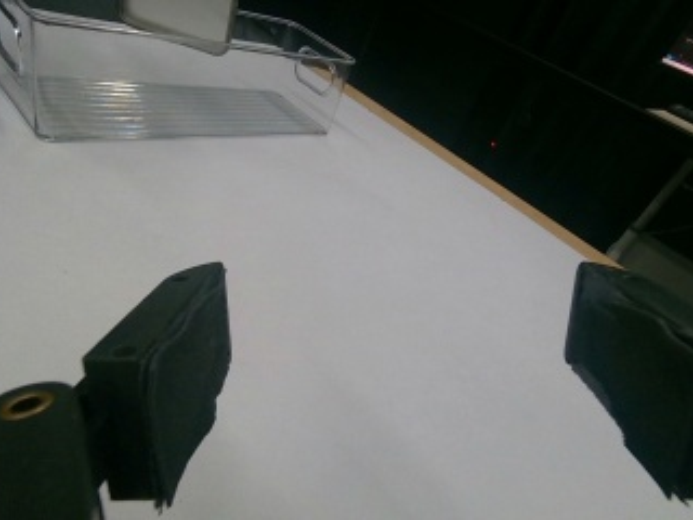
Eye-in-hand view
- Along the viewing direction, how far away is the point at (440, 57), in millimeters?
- 1476 mm.
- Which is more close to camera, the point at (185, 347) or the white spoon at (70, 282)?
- Not in frame.
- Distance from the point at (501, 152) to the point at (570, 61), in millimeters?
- 332 mm.
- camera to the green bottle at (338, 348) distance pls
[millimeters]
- Not in frame.
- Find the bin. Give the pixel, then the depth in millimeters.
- (170, 92), 360 mm
